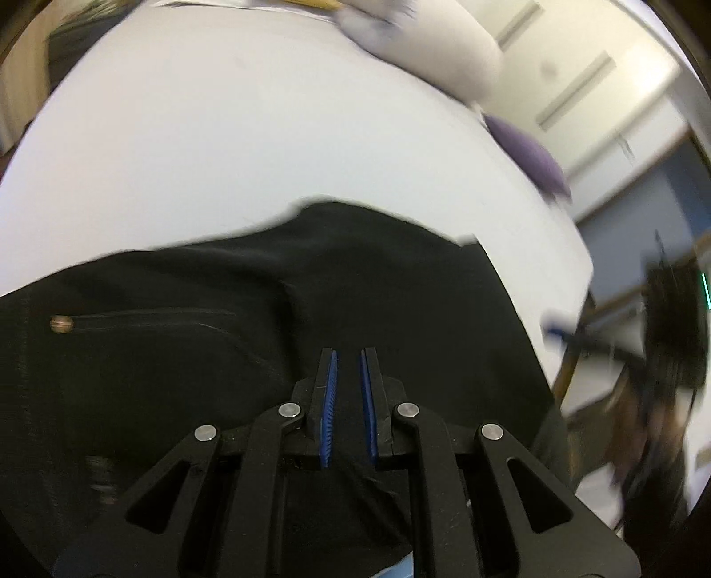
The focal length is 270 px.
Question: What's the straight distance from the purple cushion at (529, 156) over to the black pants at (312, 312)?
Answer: about 1032 millimeters

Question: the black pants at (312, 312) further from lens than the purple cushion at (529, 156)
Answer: nope

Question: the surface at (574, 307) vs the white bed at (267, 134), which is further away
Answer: the surface at (574, 307)

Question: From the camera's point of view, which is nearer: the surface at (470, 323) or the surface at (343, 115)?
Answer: the surface at (470, 323)

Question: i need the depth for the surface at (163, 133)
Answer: about 235 millimeters

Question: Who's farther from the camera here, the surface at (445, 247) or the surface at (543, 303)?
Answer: the surface at (543, 303)

